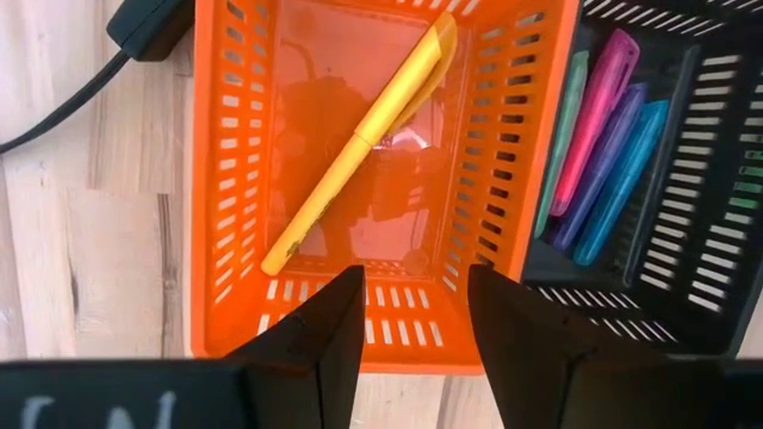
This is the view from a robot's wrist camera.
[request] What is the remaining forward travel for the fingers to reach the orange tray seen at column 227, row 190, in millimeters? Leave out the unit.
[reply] 31
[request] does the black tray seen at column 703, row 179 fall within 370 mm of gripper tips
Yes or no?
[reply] Yes.
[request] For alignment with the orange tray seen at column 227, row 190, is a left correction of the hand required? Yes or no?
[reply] Yes.
